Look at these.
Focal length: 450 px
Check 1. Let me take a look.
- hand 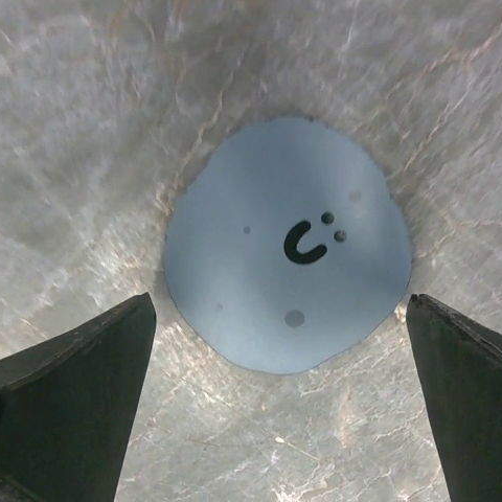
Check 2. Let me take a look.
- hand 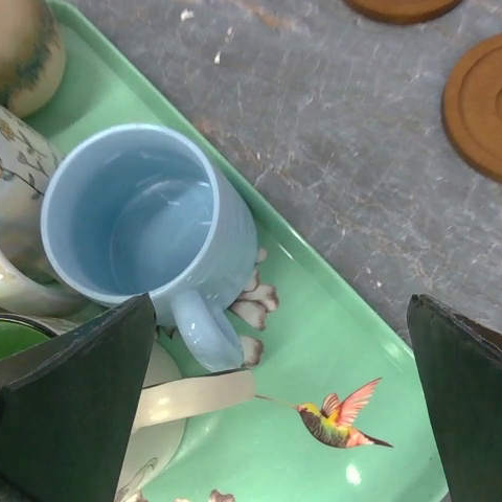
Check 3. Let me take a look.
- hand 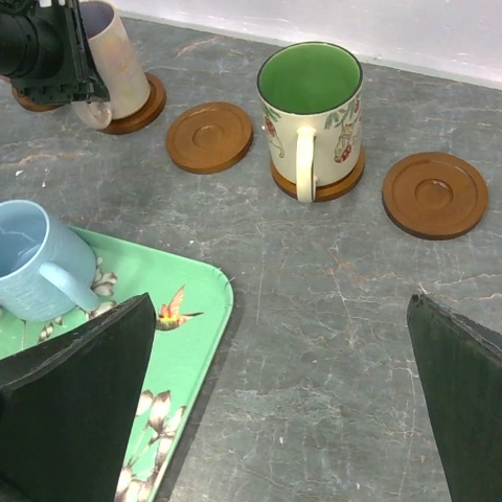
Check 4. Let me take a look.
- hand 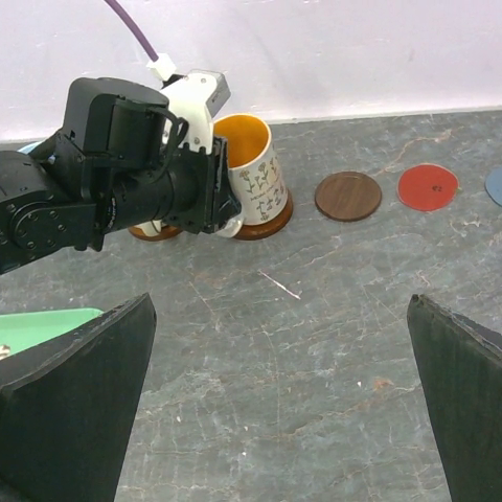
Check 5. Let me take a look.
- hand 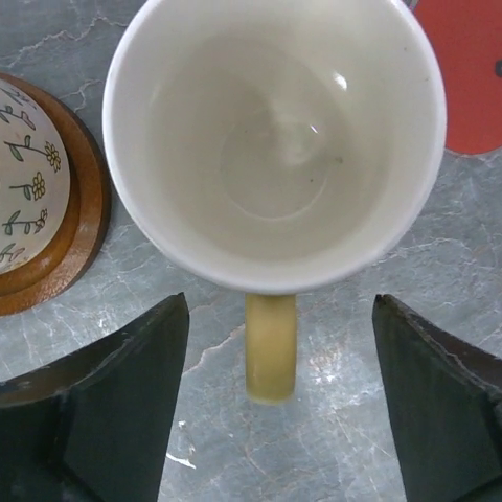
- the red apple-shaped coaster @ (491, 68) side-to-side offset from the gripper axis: Right by 10 centimetres.
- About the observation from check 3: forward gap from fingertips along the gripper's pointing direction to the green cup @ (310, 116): 27 centimetres.
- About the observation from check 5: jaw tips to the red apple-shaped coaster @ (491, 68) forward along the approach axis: 12 centimetres.
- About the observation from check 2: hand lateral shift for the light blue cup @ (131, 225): Left by 10 centimetres.
